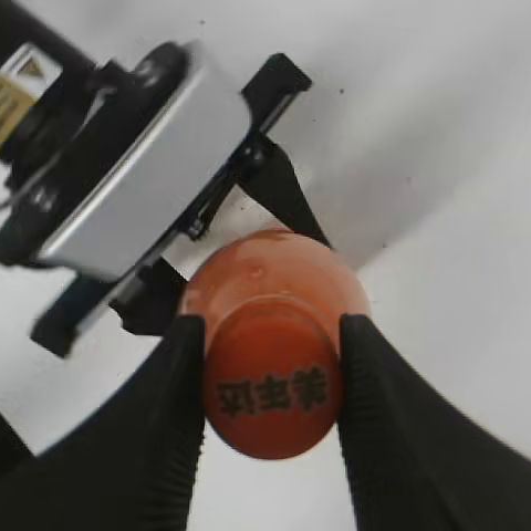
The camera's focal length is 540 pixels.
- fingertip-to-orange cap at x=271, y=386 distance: 0.018 m
